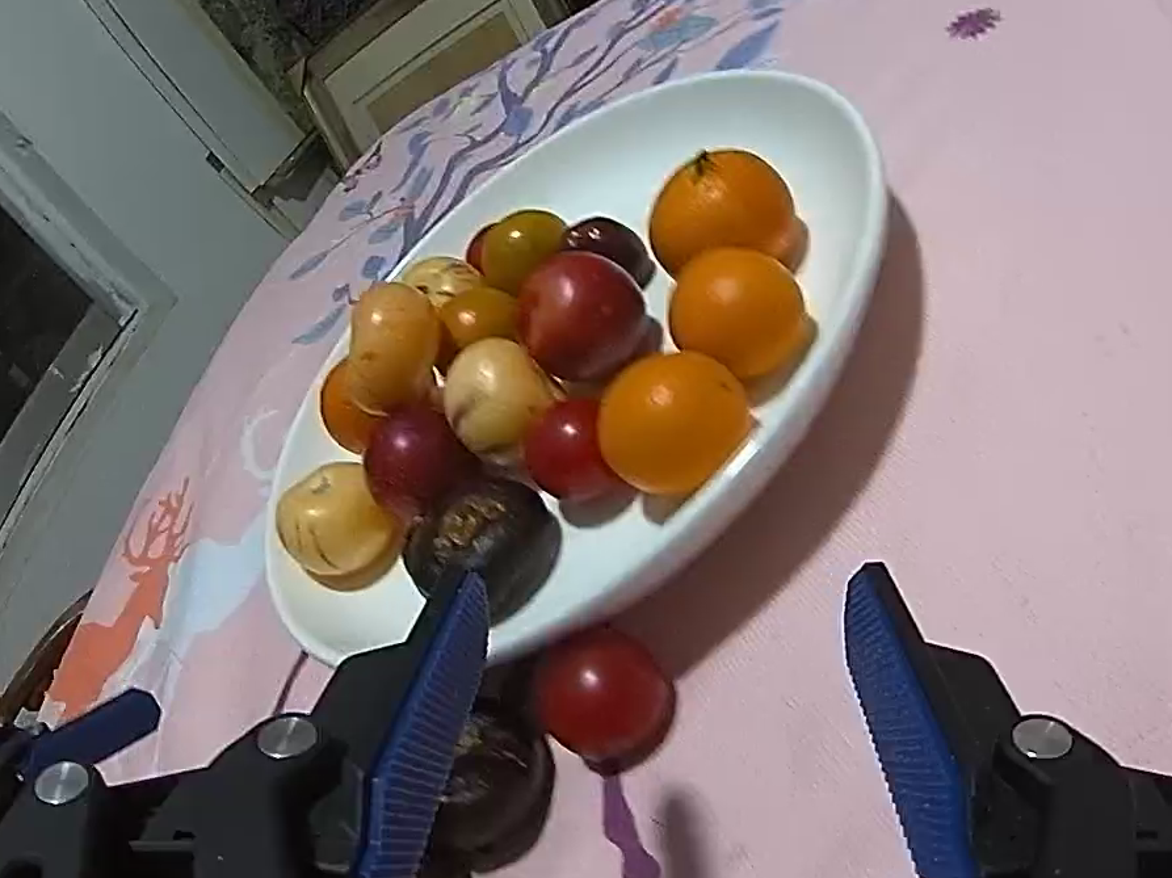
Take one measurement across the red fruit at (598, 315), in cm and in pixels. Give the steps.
Real size: about 3.9 cm
Edge pixels: (519, 315), (645, 315)
Apparent size = 645 - 519 = 126 px
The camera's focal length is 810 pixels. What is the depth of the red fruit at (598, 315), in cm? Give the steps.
Distance from the camera = focal length * real size / apparent size = 810 * 3.9 / 126 = 25.1 cm
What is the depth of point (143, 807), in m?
0.066
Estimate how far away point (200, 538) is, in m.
0.367
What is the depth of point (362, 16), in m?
1.394
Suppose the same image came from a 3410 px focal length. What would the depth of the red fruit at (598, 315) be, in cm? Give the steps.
Distance from the camera = focal length * real size / apparent size = 3410 * 3.9 / 126 = 105.5 cm
